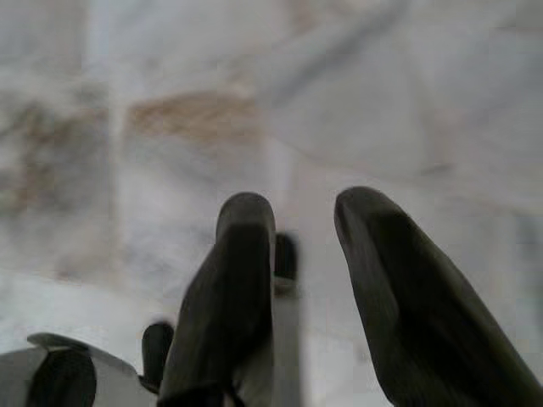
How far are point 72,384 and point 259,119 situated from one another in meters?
0.523

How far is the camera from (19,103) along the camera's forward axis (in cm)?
80.6

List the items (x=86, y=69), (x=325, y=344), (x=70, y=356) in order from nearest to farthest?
(x=70, y=356), (x=325, y=344), (x=86, y=69)

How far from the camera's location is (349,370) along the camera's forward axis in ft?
2.005

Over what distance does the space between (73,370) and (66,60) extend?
2.547ft

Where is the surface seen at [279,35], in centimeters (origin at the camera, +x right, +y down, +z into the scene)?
(2.0, -36.2, 74.2)

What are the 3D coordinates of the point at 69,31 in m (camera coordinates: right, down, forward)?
(-0.484, -0.408, 0.817)

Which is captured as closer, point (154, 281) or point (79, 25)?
point (154, 281)

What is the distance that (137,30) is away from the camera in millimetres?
791

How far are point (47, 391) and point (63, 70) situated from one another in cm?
77.2

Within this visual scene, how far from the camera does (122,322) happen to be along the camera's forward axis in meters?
0.662

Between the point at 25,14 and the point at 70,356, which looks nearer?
the point at 70,356

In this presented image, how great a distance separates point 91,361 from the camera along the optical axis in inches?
11.68

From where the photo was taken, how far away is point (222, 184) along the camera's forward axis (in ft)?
2.157

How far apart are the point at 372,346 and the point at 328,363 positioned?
603mm

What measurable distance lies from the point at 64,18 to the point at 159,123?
41.2cm

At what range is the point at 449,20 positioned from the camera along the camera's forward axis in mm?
826

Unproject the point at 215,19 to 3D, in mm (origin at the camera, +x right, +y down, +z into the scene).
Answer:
(-125, -416, 775)

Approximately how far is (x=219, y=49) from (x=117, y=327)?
616mm

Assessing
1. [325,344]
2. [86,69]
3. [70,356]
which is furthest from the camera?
[86,69]

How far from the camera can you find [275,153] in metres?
0.656

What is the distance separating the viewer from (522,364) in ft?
0.201
